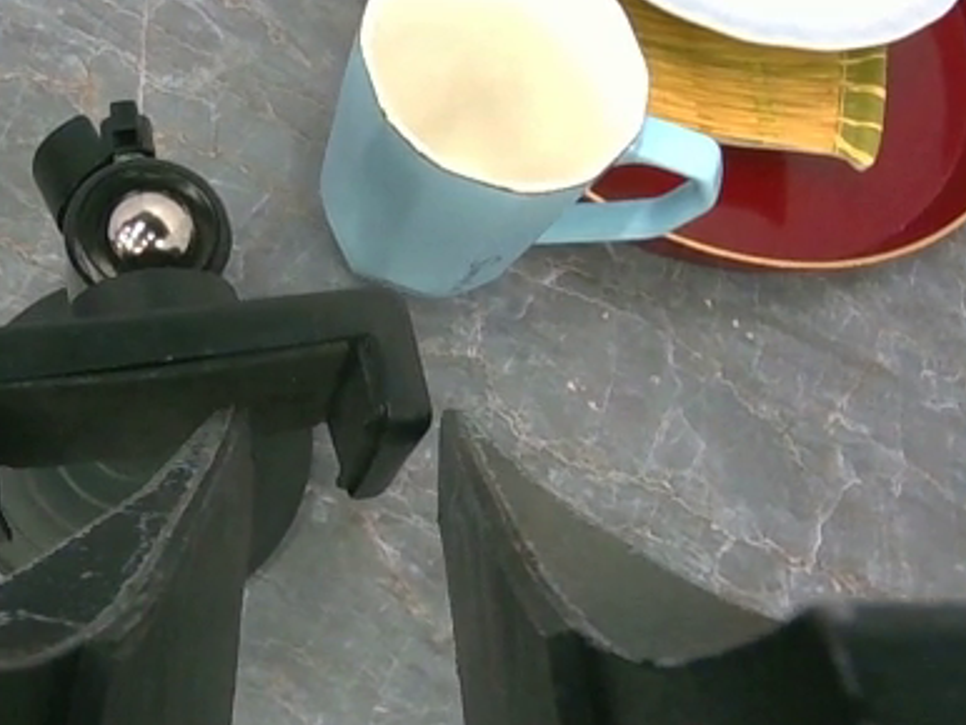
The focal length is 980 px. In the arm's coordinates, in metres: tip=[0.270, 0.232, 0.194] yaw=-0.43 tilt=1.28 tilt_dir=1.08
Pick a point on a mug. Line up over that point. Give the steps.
Mug: at (494, 91)
Going straight down, the gripper lands at: (345, 436)
Offset right in the image ≈ 0.052 m
Offset up in the image ≈ 0.116 m
Image right, in the arm's axes = (cos(yaw), sin(yaw)) = (cos(-0.43), sin(-0.43)) = (0.909, -0.417)
Image up, in the arm's axes = (-sin(yaw), cos(yaw)) = (0.417, 0.909)
Move = offset right × image right + offset up × image up = 0.052 × (0.909, -0.417) + 0.116 × (0.417, 0.909) = (0.096, 0.084) m
New position = tip + move = (0.270, 0.232) + (0.096, 0.084) = (0.366, 0.316) m
Distance to move = √(0.096² + 0.084²) = 0.128 m
Lined up before the move (within 0.02 m)? 0.128 ≥ 0.02, so no
